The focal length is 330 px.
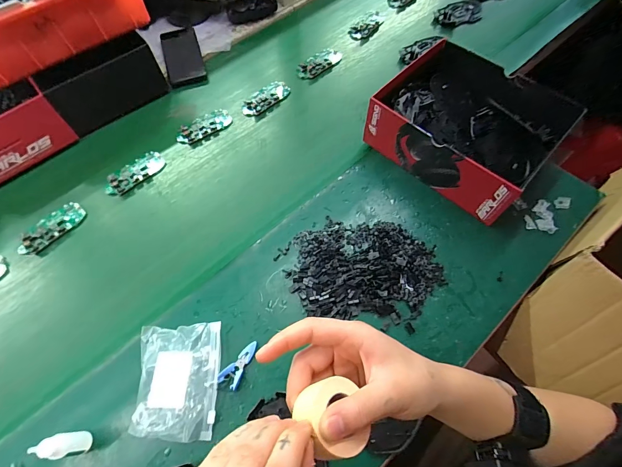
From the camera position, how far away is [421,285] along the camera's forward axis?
1.439 ft

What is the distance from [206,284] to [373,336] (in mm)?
278

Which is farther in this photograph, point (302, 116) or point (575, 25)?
point (575, 25)

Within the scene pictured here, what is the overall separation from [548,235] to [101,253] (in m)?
0.64

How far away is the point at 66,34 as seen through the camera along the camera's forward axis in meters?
0.52

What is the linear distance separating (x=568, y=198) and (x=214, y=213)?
1.712 ft

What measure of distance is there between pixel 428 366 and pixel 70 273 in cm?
48.3

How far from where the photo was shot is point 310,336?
9.73 inches

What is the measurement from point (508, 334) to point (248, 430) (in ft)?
1.36

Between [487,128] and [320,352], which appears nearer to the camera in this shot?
[320,352]

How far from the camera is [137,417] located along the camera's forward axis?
1.216 feet

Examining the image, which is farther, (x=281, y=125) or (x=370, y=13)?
(x=370, y=13)

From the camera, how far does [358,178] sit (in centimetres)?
52.1

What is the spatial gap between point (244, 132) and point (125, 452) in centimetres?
48.0

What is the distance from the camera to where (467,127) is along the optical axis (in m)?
0.48

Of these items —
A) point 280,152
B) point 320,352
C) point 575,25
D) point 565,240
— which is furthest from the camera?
point 575,25

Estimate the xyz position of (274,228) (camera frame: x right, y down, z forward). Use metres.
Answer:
(-0.054, -0.008, 0.487)

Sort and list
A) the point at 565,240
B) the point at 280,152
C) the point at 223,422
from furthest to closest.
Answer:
the point at 280,152 → the point at 565,240 → the point at 223,422

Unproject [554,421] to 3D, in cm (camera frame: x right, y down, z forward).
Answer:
(21.4, 16.5, 29.3)

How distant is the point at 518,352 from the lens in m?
0.46

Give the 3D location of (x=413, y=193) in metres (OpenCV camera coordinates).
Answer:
(0.157, -0.062, 0.511)

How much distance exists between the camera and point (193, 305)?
0.44m

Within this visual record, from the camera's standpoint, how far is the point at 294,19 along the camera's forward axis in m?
0.73
